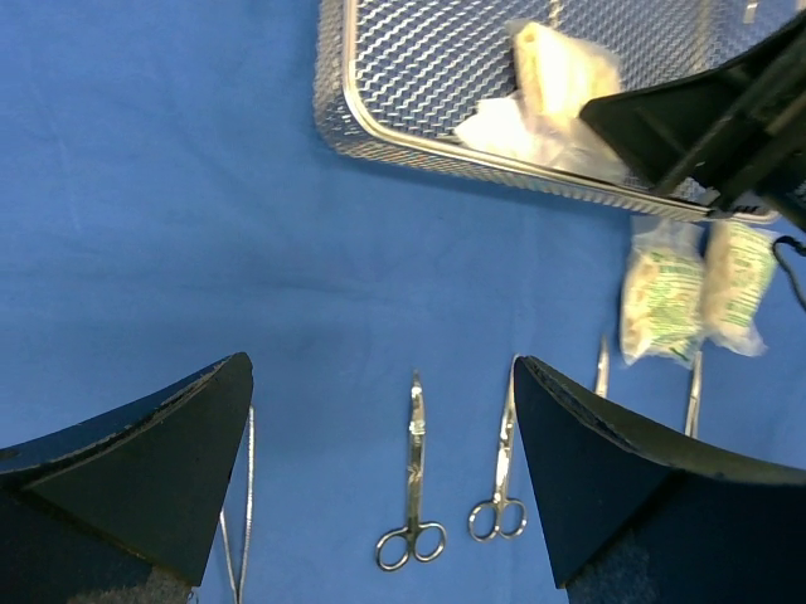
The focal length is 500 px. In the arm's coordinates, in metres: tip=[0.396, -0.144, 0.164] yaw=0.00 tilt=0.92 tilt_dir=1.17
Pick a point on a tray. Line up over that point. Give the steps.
Tray: pixel (407, 68)
Going straight down, the gripper lands at: (278, 322)
Error right in the picture ~ 0.076 m
Error up in the picture ~ 0.151 m
Picture right, in the arm's axes = (cos(yaw), sin(yaw)) = (cos(0.00), sin(0.00)) = (1.000, 0.000)
Picture up, in the arm's axes = (-sin(yaw), cos(yaw)) = (0.000, 1.000)
Move = error right * picture right + error up * picture up = 0.076 * (1.000, 0.000) + 0.151 * (0.000, 1.000) = (0.076, 0.151) m
Goal = tip + move = (0.396, -0.144) + (0.076, 0.151) = (0.472, 0.007) m
Distance to move = sqrt(0.076**2 + 0.151**2) = 0.169 m
Lined up already (within 0.02 m)? 0.169 >= 0.02, so no
